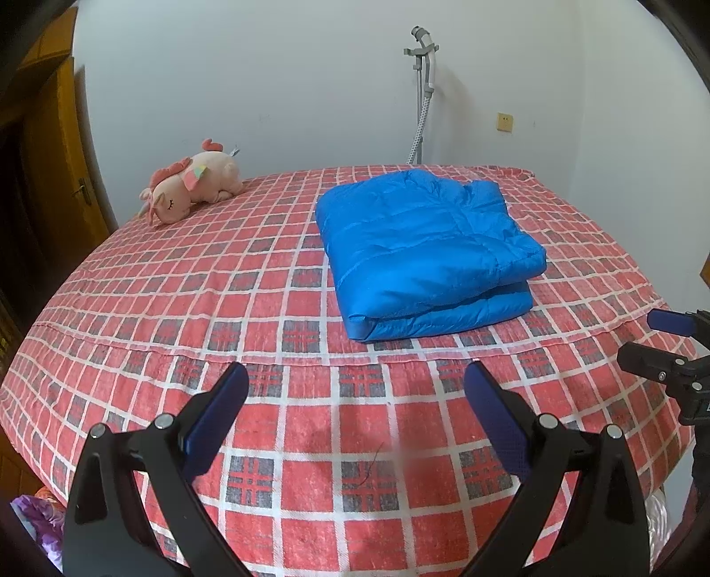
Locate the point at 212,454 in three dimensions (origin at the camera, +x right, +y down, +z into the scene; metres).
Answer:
(-0.049, 0.055, 0.071)

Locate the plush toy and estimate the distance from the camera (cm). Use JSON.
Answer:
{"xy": [191, 189], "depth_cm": 56.0}

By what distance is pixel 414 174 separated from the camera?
37.7 centimetres

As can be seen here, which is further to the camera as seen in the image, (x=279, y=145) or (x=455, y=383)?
(x=279, y=145)

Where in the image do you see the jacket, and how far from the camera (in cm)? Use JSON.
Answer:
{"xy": [426, 253], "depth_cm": 24.5}

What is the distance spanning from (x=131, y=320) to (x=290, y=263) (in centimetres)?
27.3

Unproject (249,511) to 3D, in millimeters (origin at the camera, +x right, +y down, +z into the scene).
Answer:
(-83, 169, 146)

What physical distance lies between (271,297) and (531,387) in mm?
320

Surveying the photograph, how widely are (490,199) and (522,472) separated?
0.330 m

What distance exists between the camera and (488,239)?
25.4 cm

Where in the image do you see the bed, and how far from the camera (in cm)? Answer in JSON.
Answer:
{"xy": [222, 289], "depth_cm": 35.5}

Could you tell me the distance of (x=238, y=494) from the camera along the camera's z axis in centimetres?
15.7

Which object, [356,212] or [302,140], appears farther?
[302,140]

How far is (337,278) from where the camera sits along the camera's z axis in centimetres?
27.1

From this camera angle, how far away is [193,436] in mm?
63

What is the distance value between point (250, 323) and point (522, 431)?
0.295m

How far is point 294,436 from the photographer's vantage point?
0.659ft

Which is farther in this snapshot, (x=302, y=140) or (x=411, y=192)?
(x=302, y=140)

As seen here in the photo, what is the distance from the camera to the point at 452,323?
0.266 metres

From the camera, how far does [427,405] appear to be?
8.66 inches
